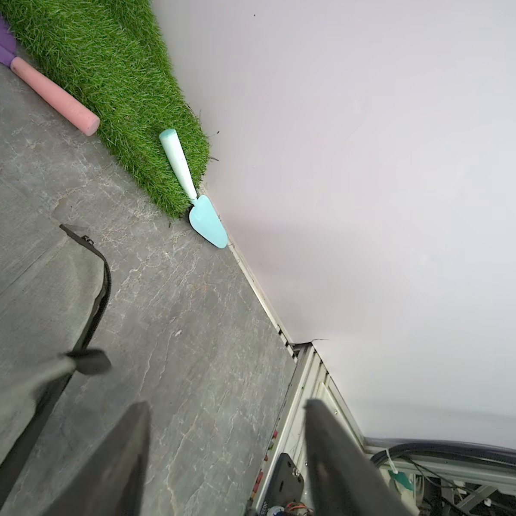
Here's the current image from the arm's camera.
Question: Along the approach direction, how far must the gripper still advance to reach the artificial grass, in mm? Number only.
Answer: 386

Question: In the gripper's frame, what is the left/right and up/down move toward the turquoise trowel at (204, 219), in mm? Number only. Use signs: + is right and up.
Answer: [-27, -82]

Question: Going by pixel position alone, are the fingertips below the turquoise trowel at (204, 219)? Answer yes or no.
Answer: Yes.

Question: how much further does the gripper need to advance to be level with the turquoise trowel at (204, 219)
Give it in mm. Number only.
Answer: 395

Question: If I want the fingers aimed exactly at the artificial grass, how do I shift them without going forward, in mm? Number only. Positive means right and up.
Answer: [-163, +147]

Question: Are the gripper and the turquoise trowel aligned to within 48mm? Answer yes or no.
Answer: No.

